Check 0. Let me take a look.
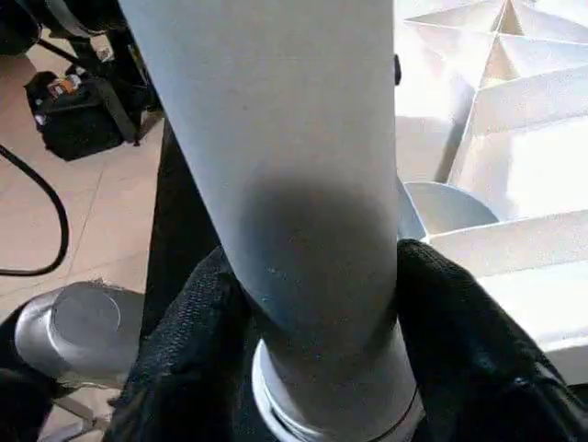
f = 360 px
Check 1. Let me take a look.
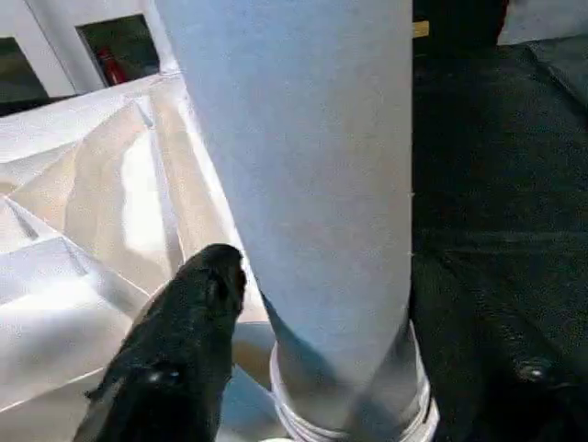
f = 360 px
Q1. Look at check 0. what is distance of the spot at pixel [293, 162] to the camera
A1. 6.0 cm.

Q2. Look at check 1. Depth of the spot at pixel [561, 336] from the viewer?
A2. 17.8 cm.

